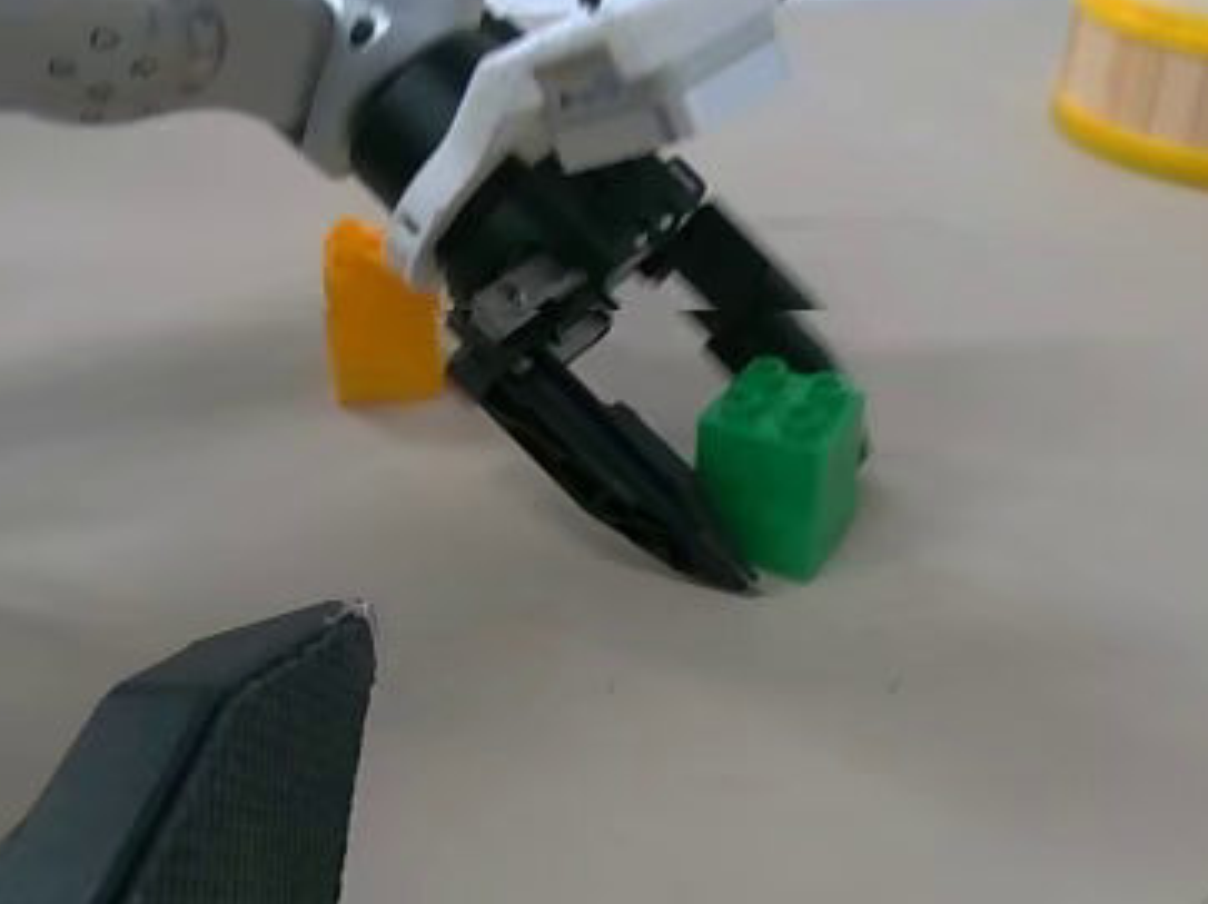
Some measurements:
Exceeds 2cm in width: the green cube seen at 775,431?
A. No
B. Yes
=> B
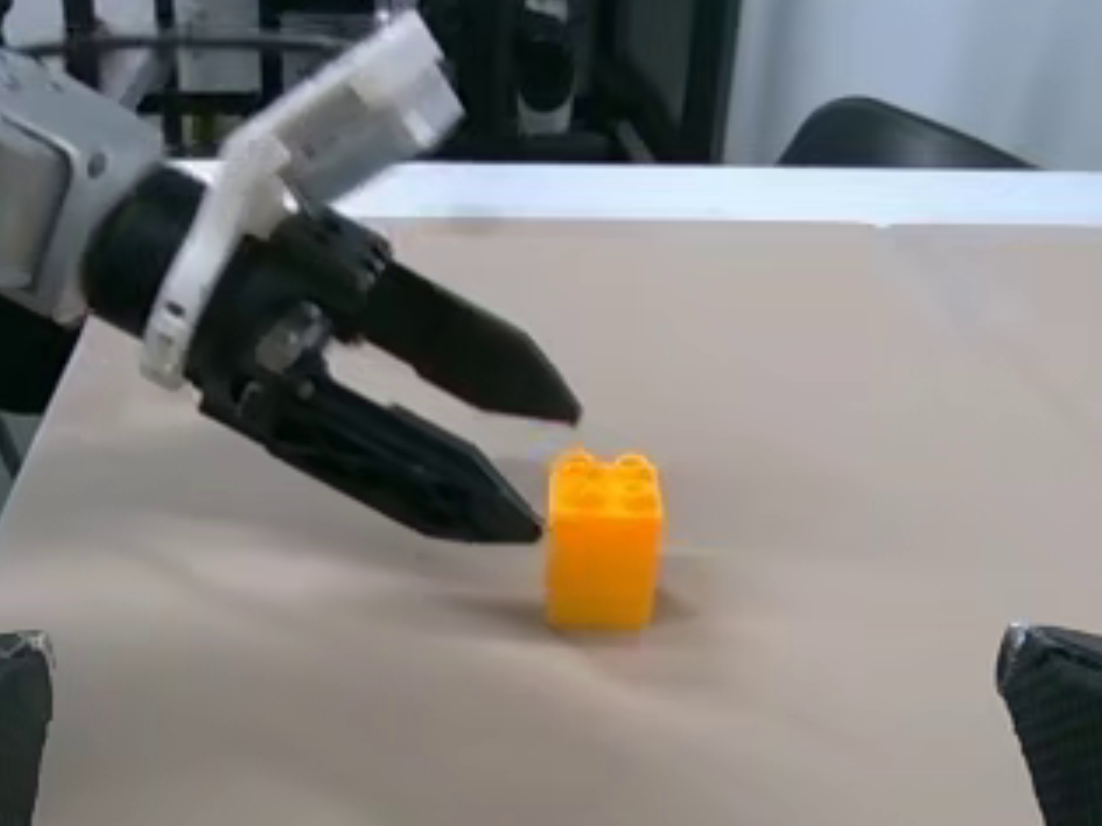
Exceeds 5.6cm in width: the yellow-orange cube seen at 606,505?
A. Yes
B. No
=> B
